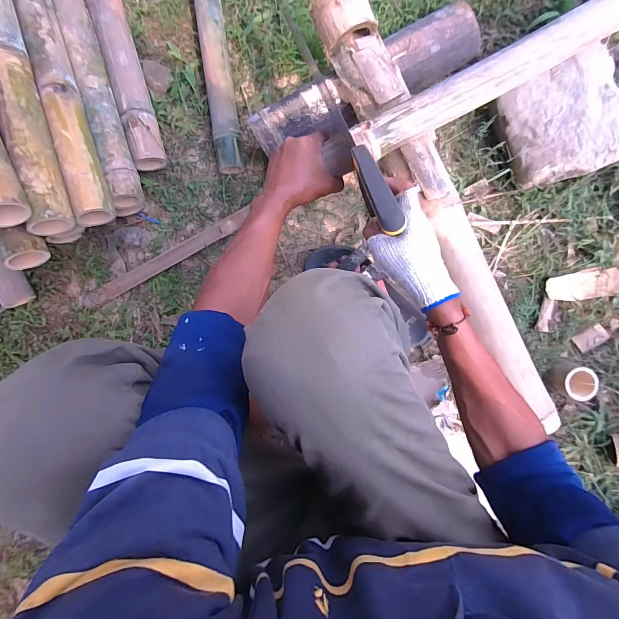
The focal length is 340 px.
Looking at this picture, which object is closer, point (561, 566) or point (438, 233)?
point (561, 566)

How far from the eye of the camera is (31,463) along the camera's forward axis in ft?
0.803

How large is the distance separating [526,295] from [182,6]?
3.087 feet

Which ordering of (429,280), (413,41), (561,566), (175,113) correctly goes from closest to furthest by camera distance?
(561,566), (429,280), (413,41), (175,113)

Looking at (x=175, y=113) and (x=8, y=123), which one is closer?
(x=8, y=123)

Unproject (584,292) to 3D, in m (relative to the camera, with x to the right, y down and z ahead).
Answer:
(0.512, -0.035, 0.615)

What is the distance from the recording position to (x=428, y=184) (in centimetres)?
51.9

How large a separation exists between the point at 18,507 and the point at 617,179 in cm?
89.0

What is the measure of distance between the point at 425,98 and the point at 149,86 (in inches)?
22.66

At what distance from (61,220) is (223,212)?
291 mm

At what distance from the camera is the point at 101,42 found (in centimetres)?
64.4

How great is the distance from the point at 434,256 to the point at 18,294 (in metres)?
0.828

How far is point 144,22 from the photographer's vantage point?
68.6cm

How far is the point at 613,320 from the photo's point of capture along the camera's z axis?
62.4cm

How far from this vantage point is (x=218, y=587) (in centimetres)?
19.5

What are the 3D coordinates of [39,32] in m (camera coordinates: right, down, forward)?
(-0.466, -0.481, 0.558)

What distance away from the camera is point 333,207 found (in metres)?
0.691

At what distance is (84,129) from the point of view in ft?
1.866

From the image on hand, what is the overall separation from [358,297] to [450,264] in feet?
1.214

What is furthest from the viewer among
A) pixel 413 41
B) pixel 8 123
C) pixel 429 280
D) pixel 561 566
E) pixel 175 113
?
pixel 175 113

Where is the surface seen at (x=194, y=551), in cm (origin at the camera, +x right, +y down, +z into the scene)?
(-6.2, 12.9, 19.3)

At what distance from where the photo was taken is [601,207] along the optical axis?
22.97 inches
